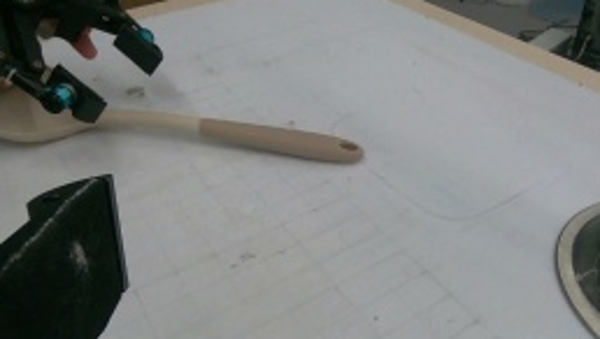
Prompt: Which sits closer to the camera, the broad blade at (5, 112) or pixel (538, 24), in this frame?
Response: broad blade at (5, 112)

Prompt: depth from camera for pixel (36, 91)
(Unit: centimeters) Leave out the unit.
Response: 31.8

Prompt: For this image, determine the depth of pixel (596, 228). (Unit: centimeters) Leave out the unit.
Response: 29.5

